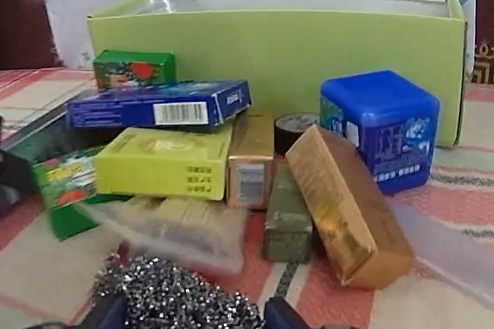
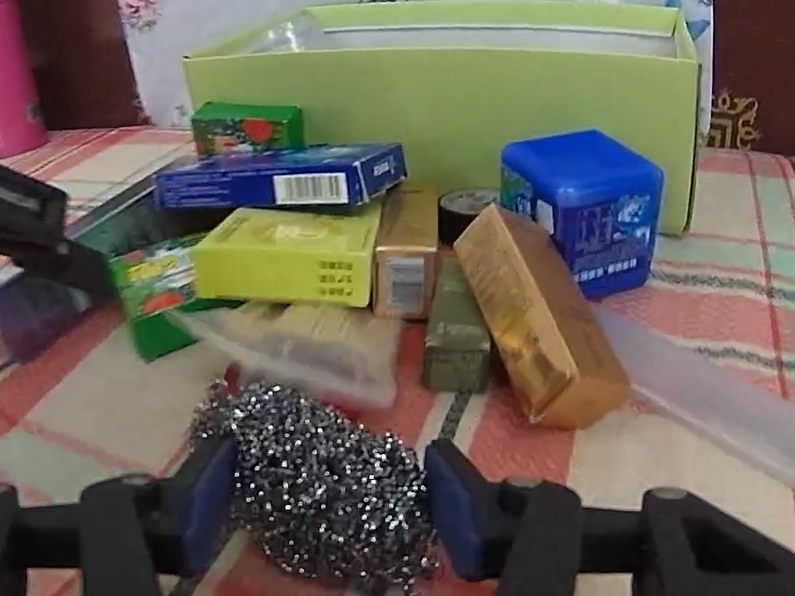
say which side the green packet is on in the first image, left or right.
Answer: left
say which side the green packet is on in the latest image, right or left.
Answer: left
